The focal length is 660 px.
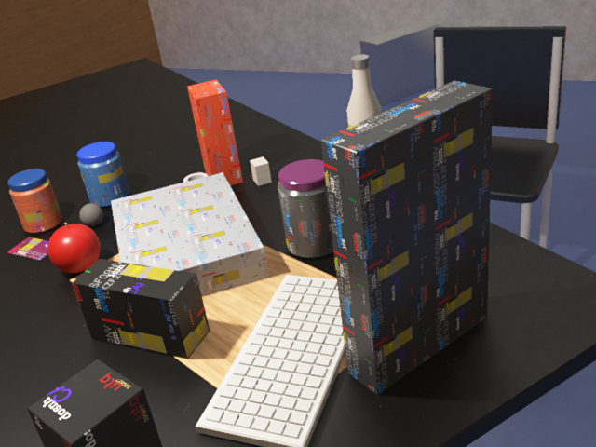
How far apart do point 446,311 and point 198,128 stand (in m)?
0.663

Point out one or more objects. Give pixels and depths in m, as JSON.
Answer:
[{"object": "keyboard", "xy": [282, 369], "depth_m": 0.808}, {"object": "ball", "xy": [91, 214], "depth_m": 1.203}, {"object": "jar", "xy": [102, 173], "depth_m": 1.251}, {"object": "box", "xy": [191, 233], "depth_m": 1.046}]

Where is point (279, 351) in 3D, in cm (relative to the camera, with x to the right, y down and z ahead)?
(-2.3, 16.2, 83.7)

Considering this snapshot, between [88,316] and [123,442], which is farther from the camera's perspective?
[88,316]

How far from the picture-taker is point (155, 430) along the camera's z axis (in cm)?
57.1

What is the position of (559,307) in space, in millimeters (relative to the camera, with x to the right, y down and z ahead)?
(338, 109, 875)

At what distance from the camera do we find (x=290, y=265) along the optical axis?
103.2cm

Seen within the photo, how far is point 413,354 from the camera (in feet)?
2.612

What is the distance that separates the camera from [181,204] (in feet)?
3.730

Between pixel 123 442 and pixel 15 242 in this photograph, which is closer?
pixel 123 442

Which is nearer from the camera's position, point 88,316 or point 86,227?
point 88,316

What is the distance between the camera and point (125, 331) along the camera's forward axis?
0.892 m

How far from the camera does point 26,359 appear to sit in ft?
2.989

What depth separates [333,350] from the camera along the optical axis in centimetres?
82.7

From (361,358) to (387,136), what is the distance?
27.2 centimetres

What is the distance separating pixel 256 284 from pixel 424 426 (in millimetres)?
358

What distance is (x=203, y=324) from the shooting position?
898 millimetres

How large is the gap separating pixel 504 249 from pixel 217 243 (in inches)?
16.95
